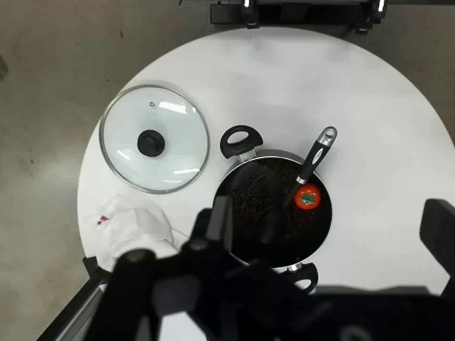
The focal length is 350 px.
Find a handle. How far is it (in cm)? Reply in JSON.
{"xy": [235, 148], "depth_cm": 67.4}
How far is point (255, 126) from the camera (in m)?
0.773
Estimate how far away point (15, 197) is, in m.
1.702
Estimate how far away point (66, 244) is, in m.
1.759
